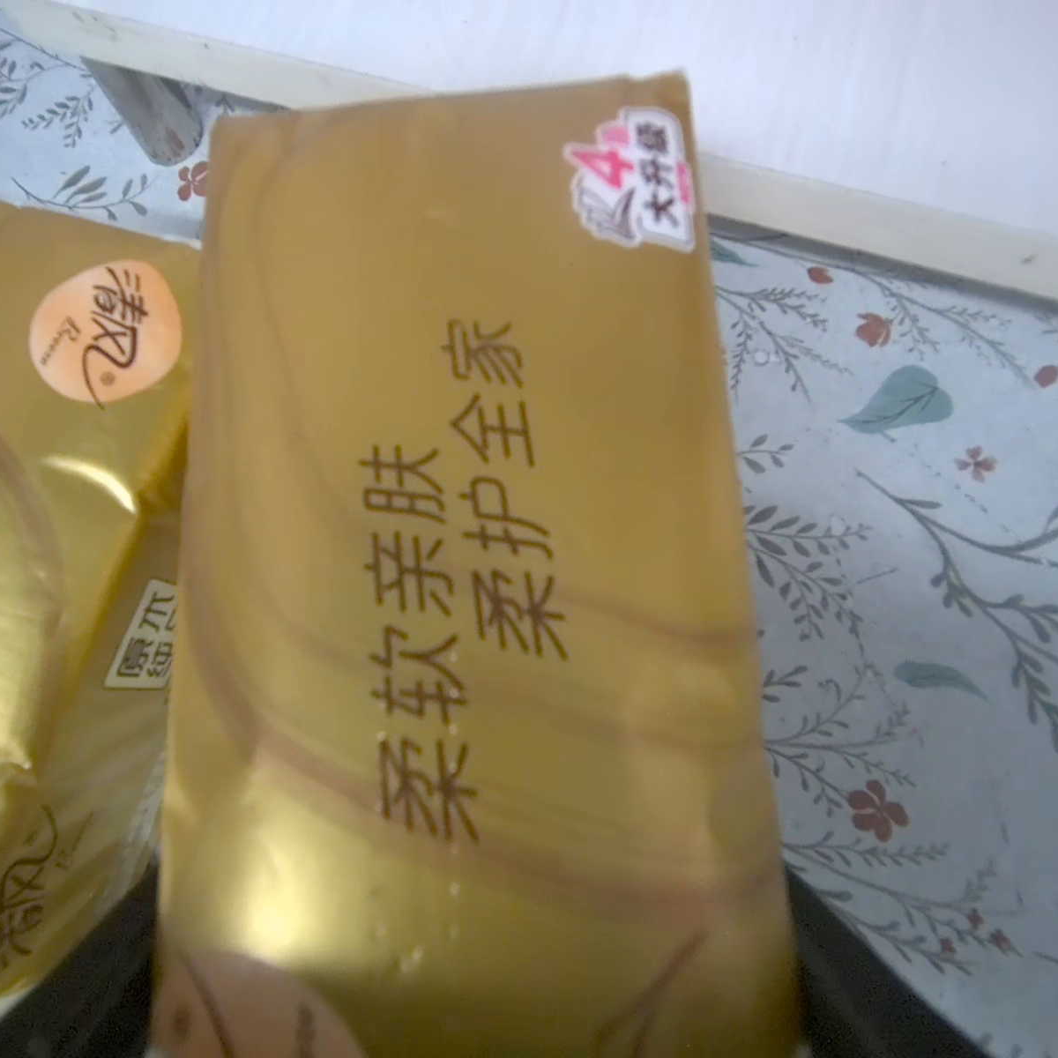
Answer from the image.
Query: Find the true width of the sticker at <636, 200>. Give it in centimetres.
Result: It's about 1.8 centimetres across.
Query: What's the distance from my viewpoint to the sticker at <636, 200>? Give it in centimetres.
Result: About 8.4 centimetres.
